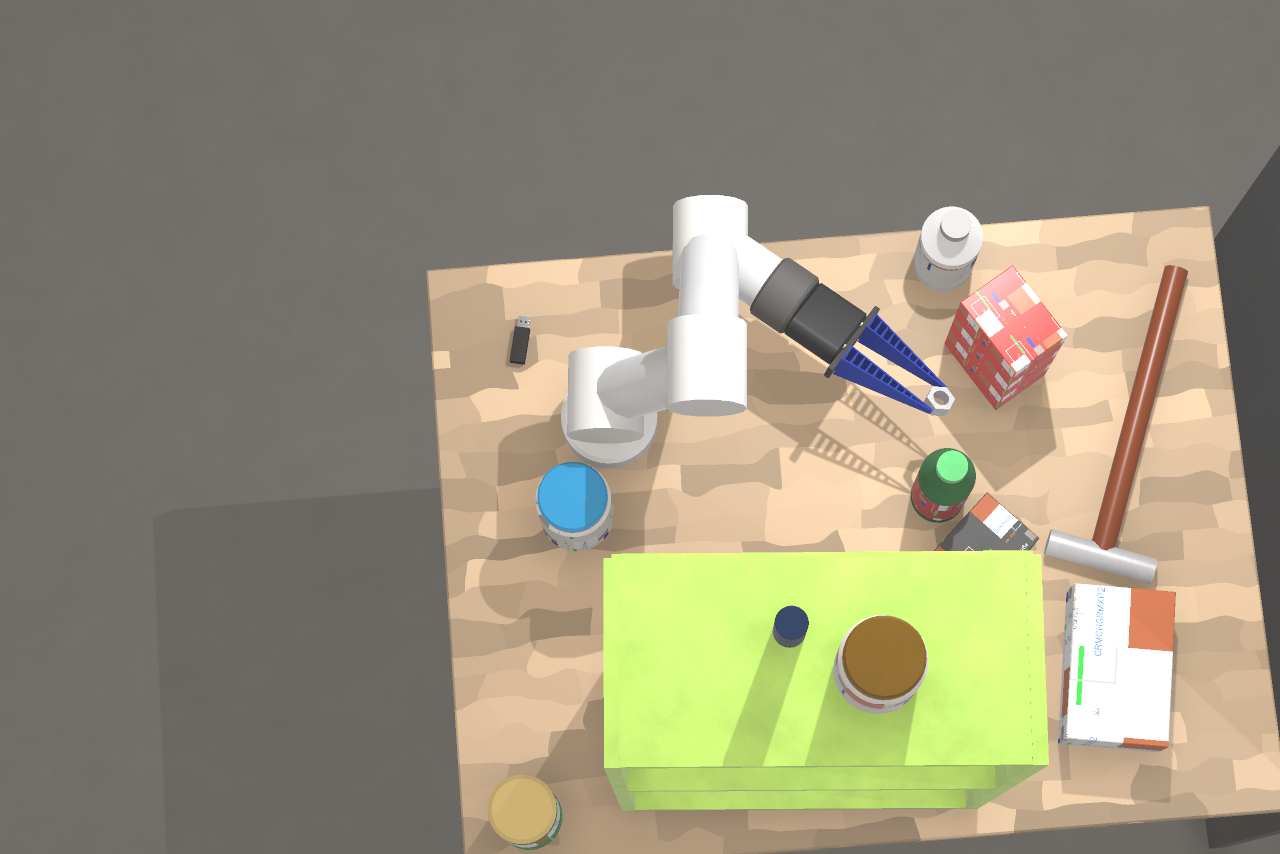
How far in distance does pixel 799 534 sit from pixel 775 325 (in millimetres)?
227

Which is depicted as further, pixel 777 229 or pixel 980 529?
pixel 777 229

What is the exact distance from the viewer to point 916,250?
2675 mm

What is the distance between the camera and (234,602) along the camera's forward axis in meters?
3.287

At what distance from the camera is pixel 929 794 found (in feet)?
8.487

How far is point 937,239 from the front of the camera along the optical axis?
8.520 feet

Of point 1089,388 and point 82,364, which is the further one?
point 82,364

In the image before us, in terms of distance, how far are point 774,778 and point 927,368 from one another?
477 millimetres

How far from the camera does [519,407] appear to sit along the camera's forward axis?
8.830 feet

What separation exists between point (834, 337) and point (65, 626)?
1.216 meters

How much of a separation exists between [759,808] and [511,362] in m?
0.525

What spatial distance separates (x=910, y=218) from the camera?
11.068ft

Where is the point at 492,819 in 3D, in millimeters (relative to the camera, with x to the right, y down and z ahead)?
(-141, 375, 2483)

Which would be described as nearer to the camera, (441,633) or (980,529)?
(980,529)

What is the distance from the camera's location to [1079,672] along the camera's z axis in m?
2.562

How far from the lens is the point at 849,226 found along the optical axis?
11.066 feet

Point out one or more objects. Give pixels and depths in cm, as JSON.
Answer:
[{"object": "box", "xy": [1004, 337], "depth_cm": 252.2}]

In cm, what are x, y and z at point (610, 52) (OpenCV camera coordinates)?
(-3.9, -49.5, 343.0)
